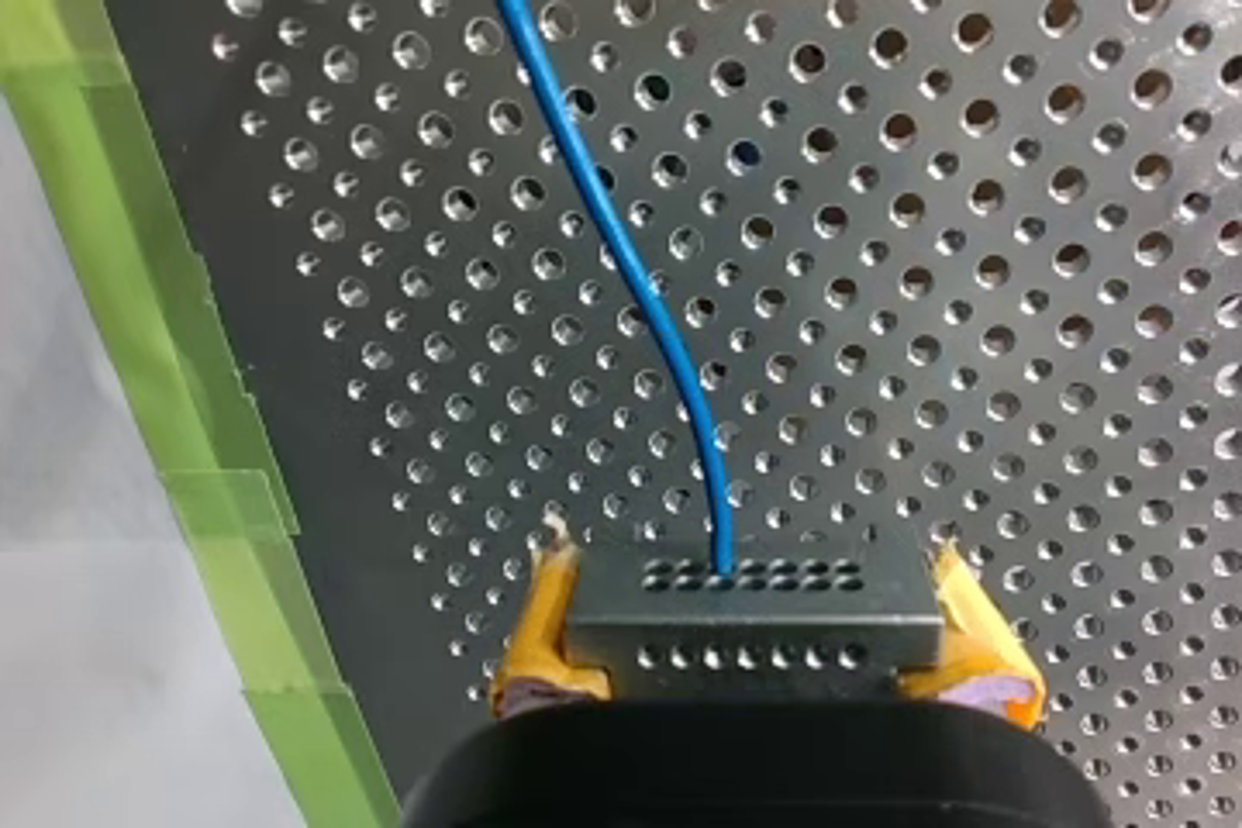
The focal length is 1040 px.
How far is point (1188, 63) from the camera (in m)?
0.25
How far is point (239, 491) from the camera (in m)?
0.34
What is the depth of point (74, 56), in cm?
28.1
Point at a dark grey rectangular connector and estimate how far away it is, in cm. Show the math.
Position in the image: (805, 629)
Edges: (570, 621), (940, 621)
Apparent span = 940 - 570 = 370 px
Physical span ≈ 4.3 cm
Distance from the camera = focal length · physical span / apparent span = 1040 · 4.3 / 370 = 12.1 cm
